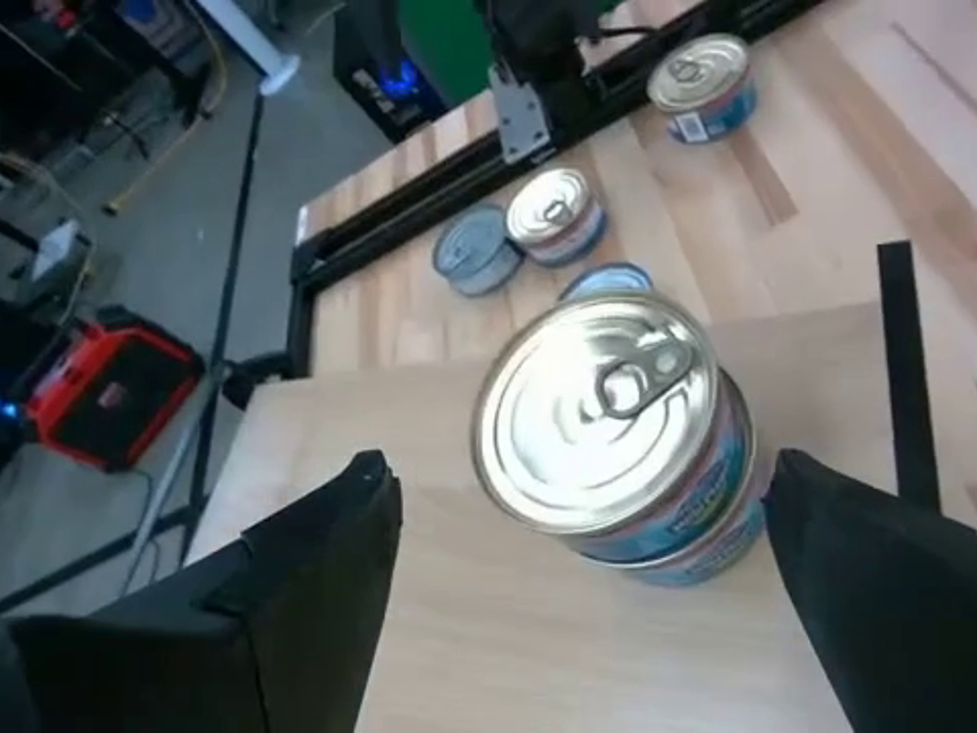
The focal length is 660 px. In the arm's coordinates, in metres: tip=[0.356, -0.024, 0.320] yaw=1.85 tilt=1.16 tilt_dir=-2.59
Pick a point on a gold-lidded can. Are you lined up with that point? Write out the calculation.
Gold-lidded can: pixel (607, 444)
Going straight down, the gripper lands at: (804, 712)
Offset right in the image ≈ -0.022 m
Offset up in the image ≈ 0.059 m
Image right, in the arm's axes = (cos(yaw), sin(yaw)) = (cos(1.85), sin(1.85)) = (-0.276, 0.961)
Image up, in the arm's axes = (-sin(yaw), cos(yaw)) = (-0.961, -0.276)
Move = offset right * image right + offset up * image up = -0.022 * (-0.276, 0.961) + 0.059 * (-0.961, -0.276) = (-0.051, -0.037) m
Goal = tip + move = (0.356, -0.024) + (-0.051, -0.037) = (0.305, -0.061) m
Distance to move = sqrt((-0.051)^2 + (-0.037)^2) = 0.063 m
Lined up (within 0.02 m)? 0.063 >= 0.02, so no
